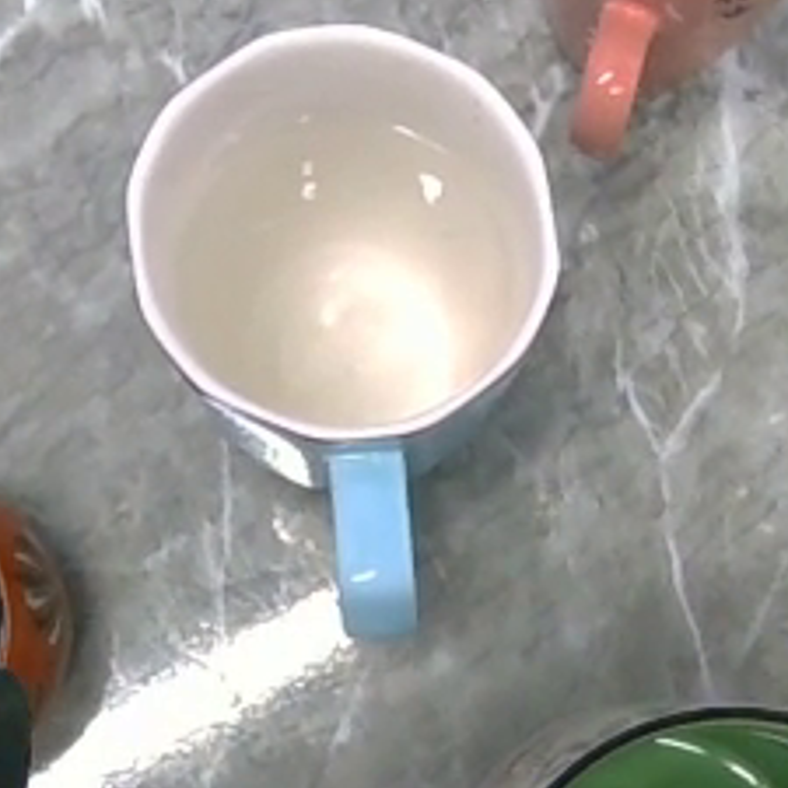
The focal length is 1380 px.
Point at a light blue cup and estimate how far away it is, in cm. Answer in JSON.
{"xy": [341, 208], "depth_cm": 28.2}
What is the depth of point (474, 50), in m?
0.386
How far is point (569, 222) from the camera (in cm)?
38.3
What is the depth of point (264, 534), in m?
0.367
